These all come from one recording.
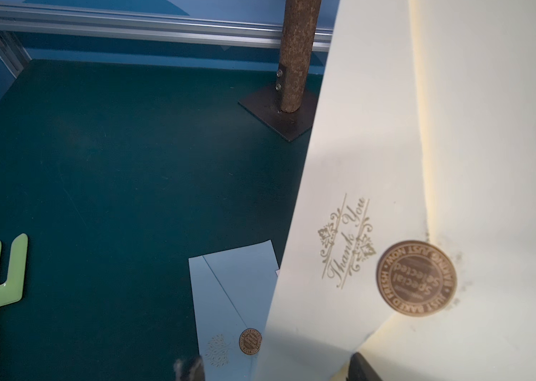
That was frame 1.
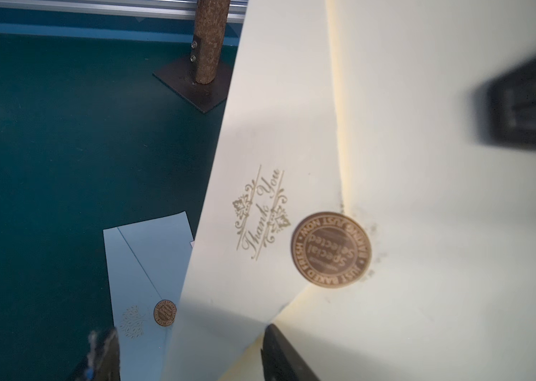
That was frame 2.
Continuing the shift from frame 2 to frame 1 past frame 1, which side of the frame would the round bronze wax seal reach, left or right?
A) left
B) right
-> B
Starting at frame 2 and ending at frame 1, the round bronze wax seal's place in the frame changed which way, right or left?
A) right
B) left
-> A
